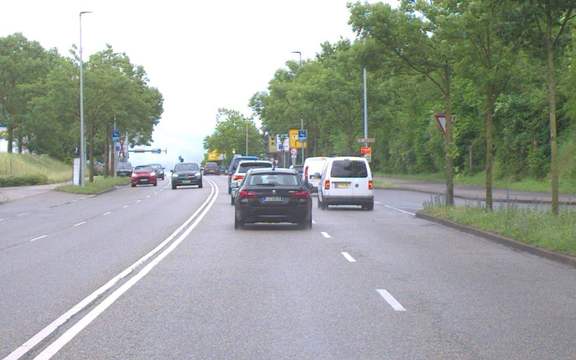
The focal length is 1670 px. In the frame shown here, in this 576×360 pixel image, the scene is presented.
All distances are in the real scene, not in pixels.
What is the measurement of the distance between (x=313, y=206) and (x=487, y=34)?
239 inches

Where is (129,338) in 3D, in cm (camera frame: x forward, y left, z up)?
(1428, 135, -135)

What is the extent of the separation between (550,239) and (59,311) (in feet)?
48.1

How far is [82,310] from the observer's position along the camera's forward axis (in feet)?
55.2

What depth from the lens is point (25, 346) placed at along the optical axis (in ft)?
45.1

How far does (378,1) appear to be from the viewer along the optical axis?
47.9 metres

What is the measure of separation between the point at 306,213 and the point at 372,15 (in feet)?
35.8

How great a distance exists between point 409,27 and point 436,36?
2.64ft

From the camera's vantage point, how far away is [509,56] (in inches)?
1583

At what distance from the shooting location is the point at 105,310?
16788 mm

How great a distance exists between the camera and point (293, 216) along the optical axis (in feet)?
127

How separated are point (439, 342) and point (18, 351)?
3.63 metres

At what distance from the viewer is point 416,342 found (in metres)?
14.3

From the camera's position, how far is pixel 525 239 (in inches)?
1250

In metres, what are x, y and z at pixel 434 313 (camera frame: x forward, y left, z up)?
(16.93, -1.48, -1.34)

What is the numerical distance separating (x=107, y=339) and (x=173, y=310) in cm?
281

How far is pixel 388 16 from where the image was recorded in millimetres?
47528

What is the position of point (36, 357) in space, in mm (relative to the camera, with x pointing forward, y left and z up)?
(13039, 1963, -1380)
